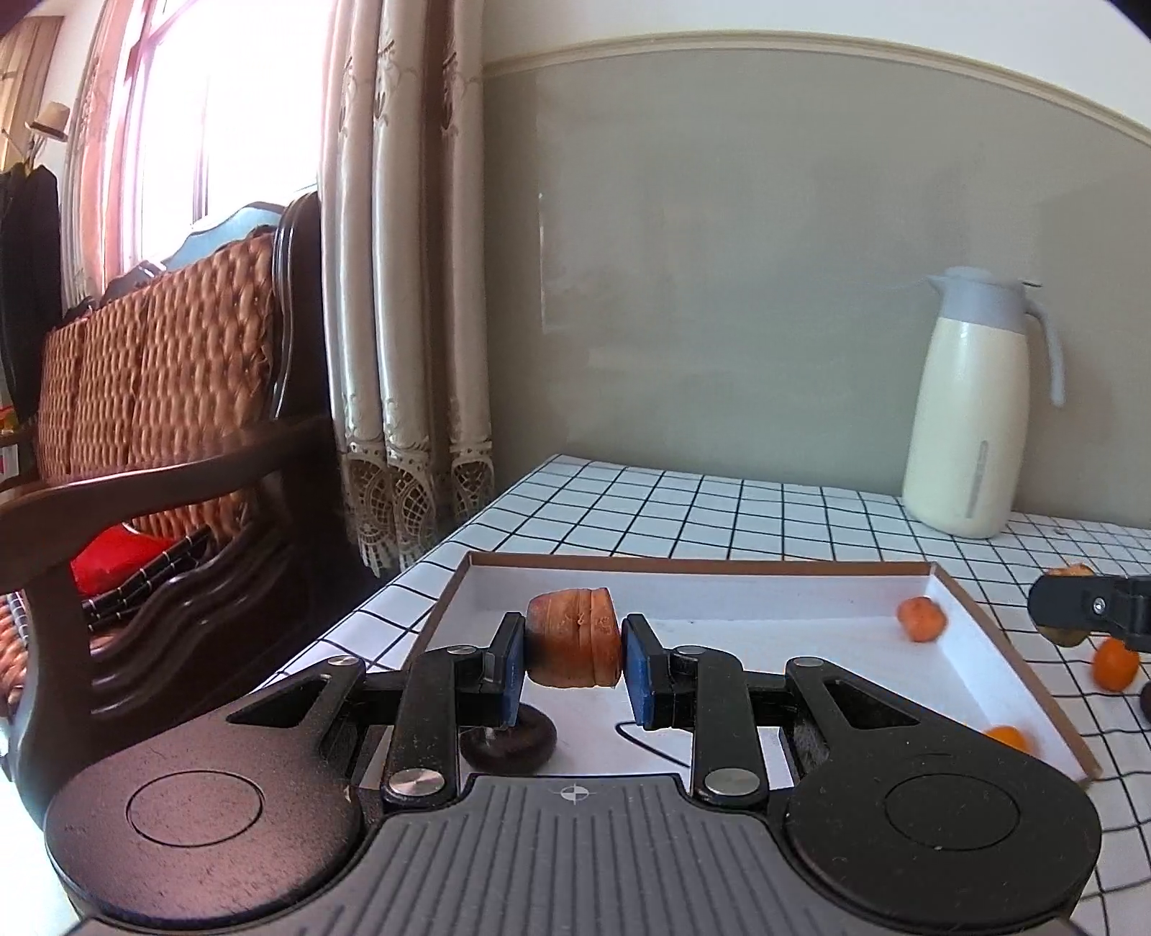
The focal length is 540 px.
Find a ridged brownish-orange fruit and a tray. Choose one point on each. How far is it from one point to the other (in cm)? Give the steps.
Ridged brownish-orange fruit: pixel (574, 638), depth ≈ 13.3 cm
Tray: pixel (1008, 649), depth ≈ 22.8 cm
Offset in the image plane ≈ 25.8 cm
Depth offset = 22.8 - 13.3 = 9.5 cm
Straight-line distance = sqrt(offset in the image plane^2 + depth offset^2) = sqrt(25.8^2 + 9.5^2) = 27.5 cm
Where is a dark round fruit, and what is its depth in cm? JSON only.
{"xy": [509, 742], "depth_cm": 22.1}
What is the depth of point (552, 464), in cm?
65.4
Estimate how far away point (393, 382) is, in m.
0.589
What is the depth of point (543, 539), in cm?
47.1
